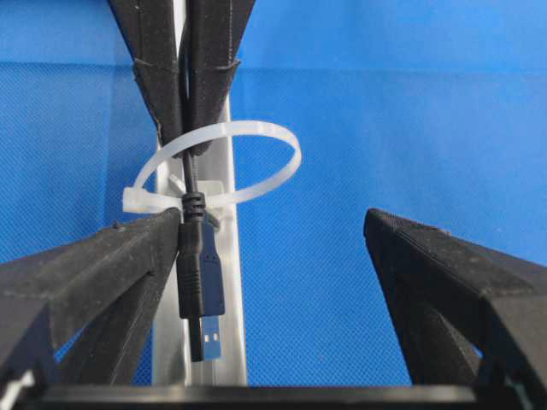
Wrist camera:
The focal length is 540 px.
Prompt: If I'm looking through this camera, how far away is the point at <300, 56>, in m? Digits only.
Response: 0.272

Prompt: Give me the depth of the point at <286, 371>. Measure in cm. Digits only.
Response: 19.1

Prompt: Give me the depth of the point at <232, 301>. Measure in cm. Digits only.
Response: 17.2

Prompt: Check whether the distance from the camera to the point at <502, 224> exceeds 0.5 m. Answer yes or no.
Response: no

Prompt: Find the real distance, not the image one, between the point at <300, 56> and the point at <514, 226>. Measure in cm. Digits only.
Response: 12.8

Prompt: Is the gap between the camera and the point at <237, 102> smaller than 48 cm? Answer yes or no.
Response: yes

